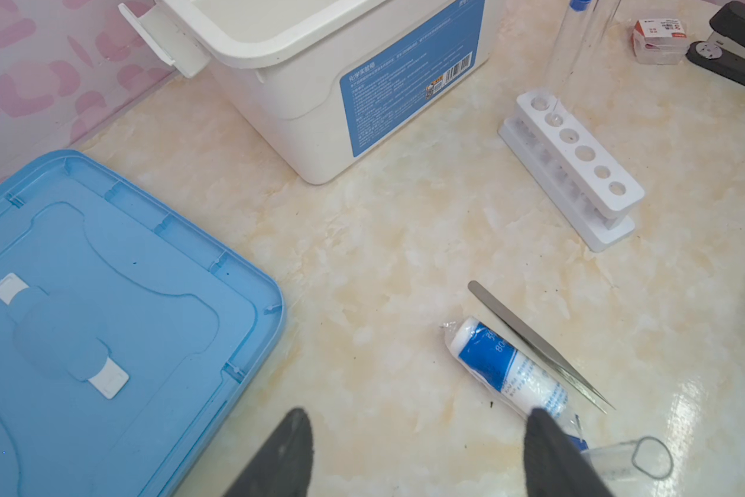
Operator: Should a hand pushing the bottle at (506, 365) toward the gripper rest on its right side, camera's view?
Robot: yes
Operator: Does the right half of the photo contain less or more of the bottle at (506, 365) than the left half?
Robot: more
